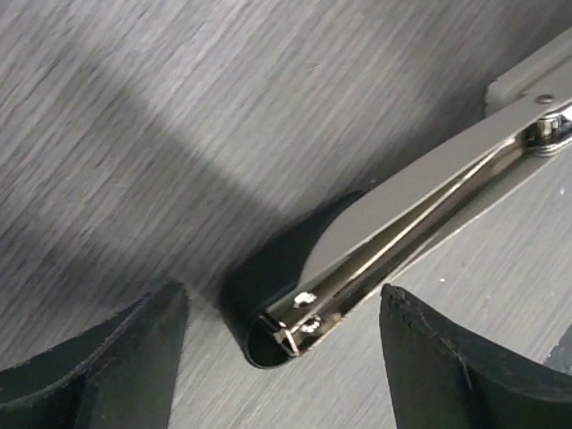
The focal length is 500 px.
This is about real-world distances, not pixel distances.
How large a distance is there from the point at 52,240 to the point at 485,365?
4.11 inches

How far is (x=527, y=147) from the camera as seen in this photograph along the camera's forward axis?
193 mm

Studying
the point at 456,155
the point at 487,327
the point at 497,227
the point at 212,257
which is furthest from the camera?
the point at 487,327

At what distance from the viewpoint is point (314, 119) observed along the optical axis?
160 millimetres

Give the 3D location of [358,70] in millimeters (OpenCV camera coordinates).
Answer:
(23, -46, 162)

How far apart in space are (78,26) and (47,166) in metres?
0.033

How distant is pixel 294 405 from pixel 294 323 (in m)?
0.072

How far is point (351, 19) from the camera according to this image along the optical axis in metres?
0.154

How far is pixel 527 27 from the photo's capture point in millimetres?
203

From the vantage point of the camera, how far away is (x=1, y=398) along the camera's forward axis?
0.213 feet

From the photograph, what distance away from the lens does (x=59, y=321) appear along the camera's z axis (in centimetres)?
13.5

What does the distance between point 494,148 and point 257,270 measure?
0.317 feet

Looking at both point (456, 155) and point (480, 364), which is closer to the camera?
point (480, 364)

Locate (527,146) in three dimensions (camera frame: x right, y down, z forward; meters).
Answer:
(0.094, -0.026, 0.193)

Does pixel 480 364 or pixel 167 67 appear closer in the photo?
pixel 480 364

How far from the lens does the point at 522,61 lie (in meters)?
0.209

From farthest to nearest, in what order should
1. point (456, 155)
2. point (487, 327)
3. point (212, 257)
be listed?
point (487, 327) > point (456, 155) > point (212, 257)

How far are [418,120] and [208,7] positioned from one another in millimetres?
92

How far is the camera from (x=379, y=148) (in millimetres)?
181

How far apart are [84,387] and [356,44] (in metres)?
0.127

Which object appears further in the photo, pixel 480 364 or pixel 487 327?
pixel 487 327

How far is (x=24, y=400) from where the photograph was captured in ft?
0.204

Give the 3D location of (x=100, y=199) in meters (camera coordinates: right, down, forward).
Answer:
(-0.048, -0.004, 0.130)
